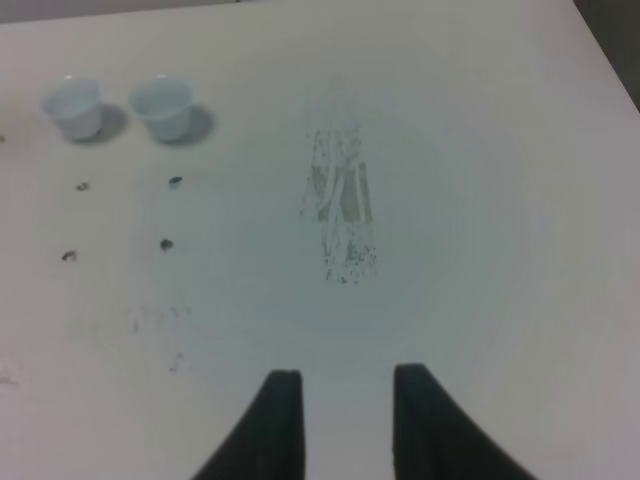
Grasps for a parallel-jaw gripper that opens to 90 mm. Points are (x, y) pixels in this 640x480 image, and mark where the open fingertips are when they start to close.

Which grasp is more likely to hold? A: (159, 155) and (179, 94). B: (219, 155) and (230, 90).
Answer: A

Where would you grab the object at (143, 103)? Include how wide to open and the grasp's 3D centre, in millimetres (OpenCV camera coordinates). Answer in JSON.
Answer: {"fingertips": [[125, 134], [211, 112]], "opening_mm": 76, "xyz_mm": [-131, -106, 530]}

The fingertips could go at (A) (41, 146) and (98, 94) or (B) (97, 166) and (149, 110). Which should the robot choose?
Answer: A

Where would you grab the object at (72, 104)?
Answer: [[37, 136], [122, 107]]

